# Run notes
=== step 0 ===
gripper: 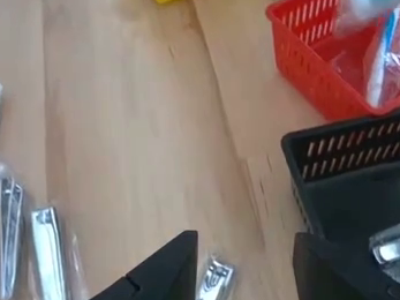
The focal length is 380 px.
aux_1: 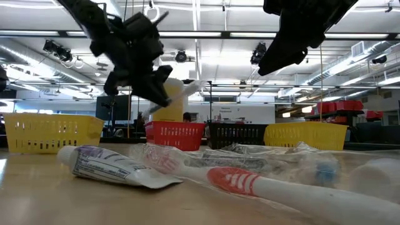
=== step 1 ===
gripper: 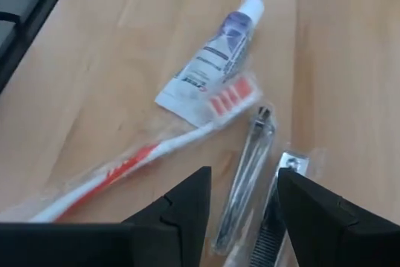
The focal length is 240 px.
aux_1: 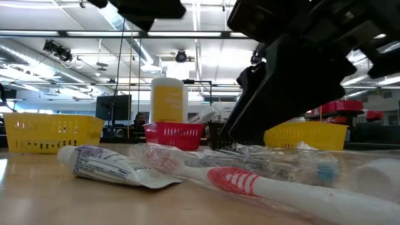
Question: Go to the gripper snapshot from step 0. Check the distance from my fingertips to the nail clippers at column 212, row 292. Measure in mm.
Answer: 129

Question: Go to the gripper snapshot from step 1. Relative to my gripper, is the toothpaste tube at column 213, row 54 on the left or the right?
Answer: left

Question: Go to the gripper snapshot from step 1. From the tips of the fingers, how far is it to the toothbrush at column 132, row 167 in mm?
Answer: 72

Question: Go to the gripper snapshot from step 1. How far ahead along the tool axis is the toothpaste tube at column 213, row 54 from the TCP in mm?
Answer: 72

